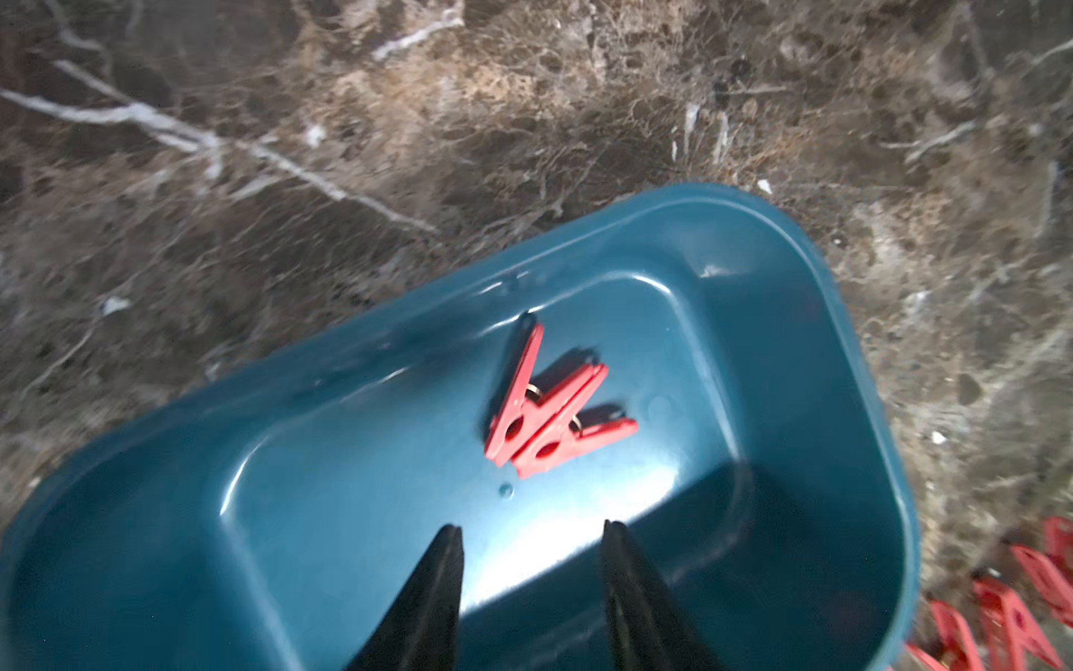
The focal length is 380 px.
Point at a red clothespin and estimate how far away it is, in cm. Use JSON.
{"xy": [534, 439], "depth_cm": 15.6}
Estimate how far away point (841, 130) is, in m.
0.193
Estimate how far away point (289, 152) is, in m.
0.158
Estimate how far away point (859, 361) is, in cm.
11.8
